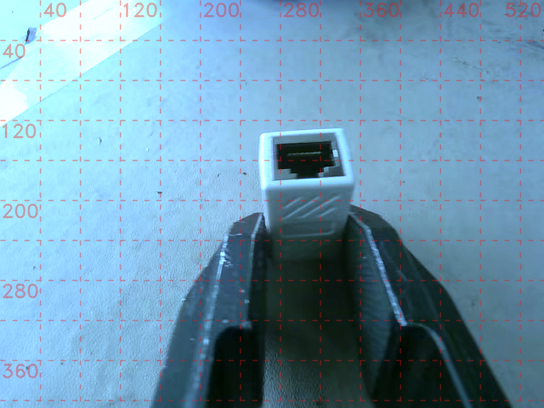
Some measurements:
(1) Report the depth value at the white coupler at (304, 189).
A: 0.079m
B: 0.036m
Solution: A
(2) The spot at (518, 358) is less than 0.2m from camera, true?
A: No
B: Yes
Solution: B
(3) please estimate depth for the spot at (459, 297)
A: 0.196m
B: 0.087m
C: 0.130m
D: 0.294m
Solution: B
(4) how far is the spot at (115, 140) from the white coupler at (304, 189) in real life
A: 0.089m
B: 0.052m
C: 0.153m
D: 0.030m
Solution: A
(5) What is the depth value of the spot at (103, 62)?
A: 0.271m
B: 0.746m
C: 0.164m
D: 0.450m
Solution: C
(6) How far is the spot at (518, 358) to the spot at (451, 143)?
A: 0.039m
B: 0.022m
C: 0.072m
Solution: C
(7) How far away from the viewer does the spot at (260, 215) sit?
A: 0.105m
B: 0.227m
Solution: A
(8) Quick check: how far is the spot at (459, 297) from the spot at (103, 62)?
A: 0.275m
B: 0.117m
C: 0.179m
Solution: C
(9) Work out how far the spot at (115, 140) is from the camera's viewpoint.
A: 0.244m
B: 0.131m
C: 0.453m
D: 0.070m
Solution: B
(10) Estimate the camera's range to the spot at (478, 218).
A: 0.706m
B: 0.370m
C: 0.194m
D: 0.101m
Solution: D
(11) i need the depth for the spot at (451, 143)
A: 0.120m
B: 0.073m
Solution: A
